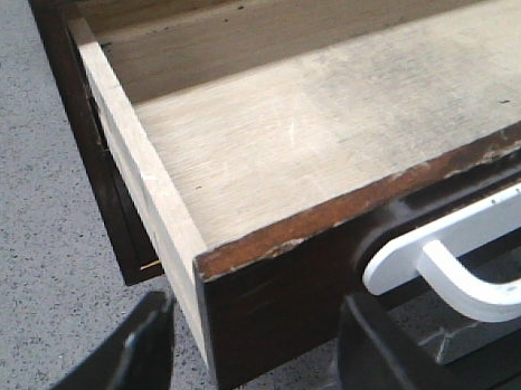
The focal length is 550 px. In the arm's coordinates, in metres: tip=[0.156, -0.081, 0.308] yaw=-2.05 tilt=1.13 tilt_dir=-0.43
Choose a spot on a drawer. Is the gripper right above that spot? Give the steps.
Drawer: pixel (284, 95)
Spot straight below the gripper: below the picture
Offset right in the picture: about 0.010 m
Offset up in the picture: about 0.202 m
Picture right, in the arm's axes = (cos(yaw), sin(yaw)) = (cos(-2.05), sin(-2.05)) = (-0.461, -0.887)
Picture up, in the arm's axes = (-sin(yaw), cos(yaw)) = (0.887, -0.461)
Move = offset right * picture right + offset up * picture up = 0.010 * (-0.461, -0.887) + 0.202 * (0.887, -0.461) = (0.175, -0.102) m
Target = tip + move = (0.156, -0.081) + (0.175, -0.102) = (0.331, -0.183) m
Length of the move = sqrt(0.175^2 + (-0.102)^2) = 0.203 m
Lined up (within 0.02 m)? 0.203 >= 0.02, so no
